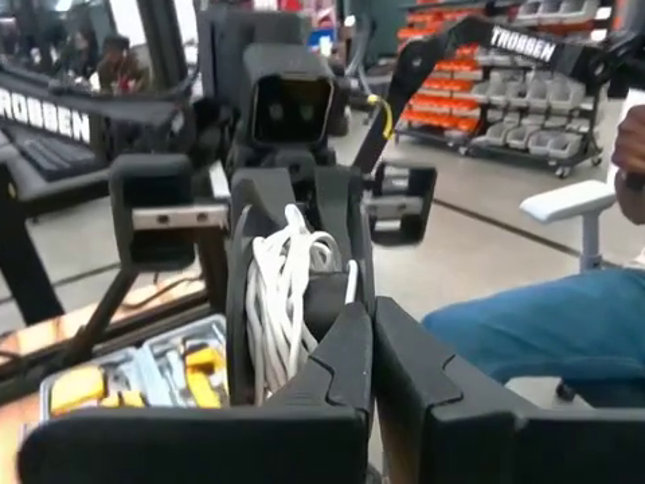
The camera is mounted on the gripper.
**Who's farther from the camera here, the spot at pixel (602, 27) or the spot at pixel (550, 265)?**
Looks like the spot at pixel (602, 27).

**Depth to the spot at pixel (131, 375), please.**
The spot at pixel (131, 375) sits about 1.9 feet away.

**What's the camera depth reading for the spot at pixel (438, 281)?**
Maybe 6.8 feet.

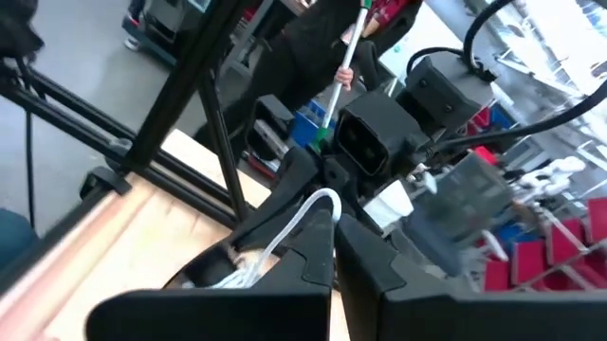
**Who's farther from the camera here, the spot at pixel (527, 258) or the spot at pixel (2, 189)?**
Looks like the spot at pixel (527, 258).

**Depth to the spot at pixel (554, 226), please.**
The spot at pixel (554, 226) sits about 8.3 feet away.

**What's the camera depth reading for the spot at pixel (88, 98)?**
Maybe 5.1 feet.

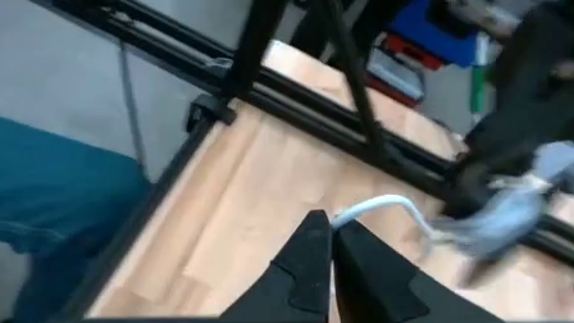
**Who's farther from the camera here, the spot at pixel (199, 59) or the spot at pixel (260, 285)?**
Looks like the spot at pixel (199, 59).

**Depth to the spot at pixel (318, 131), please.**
The spot at pixel (318, 131) sits about 1.9 feet away.

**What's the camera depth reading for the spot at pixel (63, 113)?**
Maybe 4.4 feet.

